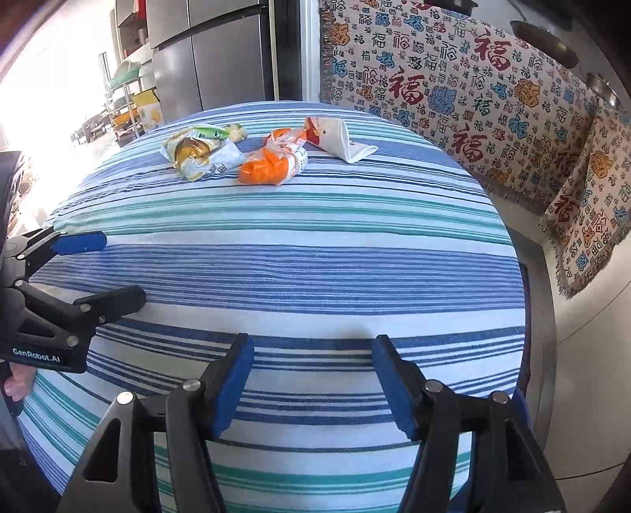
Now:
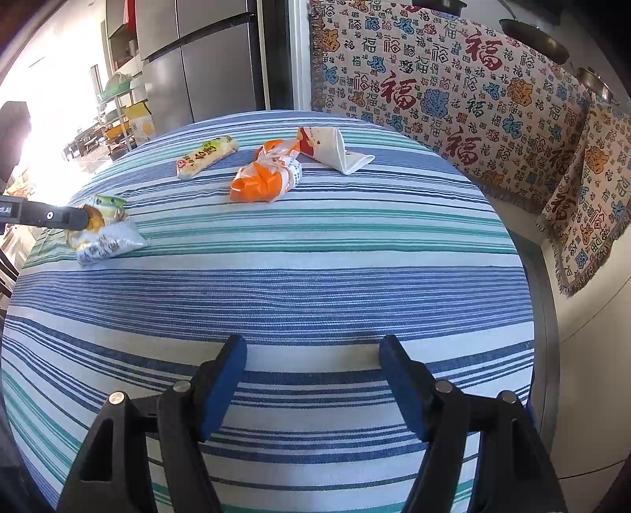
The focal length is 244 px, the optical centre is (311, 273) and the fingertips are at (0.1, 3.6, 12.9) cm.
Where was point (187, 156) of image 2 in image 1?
[197, 142]
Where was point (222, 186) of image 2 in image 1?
[231, 170]
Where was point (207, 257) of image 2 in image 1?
[215, 233]
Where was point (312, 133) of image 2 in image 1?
[319, 123]
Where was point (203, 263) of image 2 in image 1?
[211, 238]
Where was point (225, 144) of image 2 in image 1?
[235, 131]
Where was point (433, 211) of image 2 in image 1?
[431, 200]
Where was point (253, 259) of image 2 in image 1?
[259, 236]
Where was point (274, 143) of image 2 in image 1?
[282, 131]
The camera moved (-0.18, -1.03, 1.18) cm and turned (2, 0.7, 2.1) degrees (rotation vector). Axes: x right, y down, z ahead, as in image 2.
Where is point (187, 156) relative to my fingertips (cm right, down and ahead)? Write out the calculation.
In image 1: (197, 142)
Lens distortion: too large to triangulate
Depth by eye ≈ 23.1 cm
Right of the camera ≈ -14.3 cm
Down from the camera ≈ -13.5 cm
From the fingertips = (right, down, depth) − fingertips = (-14.3, -13.5, 23.1) − (0.1, 3.6, 12.9) = (-14.4, -17.1, 10.2) cm
Between the fingers? no
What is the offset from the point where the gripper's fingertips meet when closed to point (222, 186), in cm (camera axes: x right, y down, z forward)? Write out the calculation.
In image 1: (231, 170)
Lens distortion: too large to triangulate
Depth by eye ≈ 22.3 cm
Right of the camera ≈ -8.9 cm
Down from the camera ≈ -8.8 cm
From the fingertips = (right, down, depth) − fingertips = (-8.9, -8.8, 22.3) − (0.1, 3.6, 12.9) = (-9.0, -12.4, 9.4) cm
Between the fingers? no
